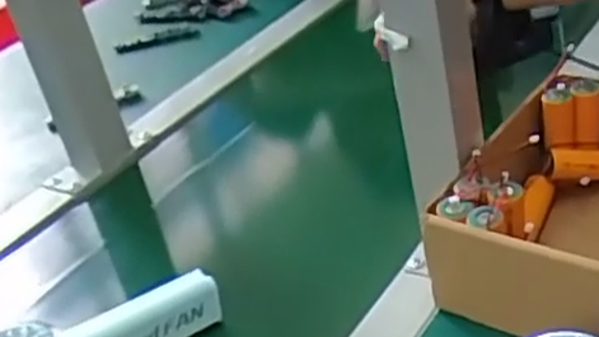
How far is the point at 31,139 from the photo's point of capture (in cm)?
88.5

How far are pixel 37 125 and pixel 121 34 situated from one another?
8.13 inches

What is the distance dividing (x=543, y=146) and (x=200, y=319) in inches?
9.95

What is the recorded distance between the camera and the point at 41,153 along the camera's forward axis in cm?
88.9

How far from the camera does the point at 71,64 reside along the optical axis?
73.3 cm

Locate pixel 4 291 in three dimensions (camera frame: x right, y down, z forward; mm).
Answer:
(-290, 122, 934)

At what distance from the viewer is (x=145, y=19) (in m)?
1.075

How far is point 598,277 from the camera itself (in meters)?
0.445

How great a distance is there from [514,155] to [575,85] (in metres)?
0.102

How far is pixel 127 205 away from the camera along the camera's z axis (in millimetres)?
815

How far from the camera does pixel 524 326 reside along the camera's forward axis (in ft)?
1.626

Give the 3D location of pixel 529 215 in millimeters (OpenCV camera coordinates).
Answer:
(163, 34, 607)

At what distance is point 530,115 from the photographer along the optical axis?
61.9 centimetres

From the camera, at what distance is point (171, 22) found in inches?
40.99

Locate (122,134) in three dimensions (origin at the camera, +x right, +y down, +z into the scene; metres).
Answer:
(-0.149, -0.030, 0.784)

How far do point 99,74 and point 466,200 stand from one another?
367 millimetres
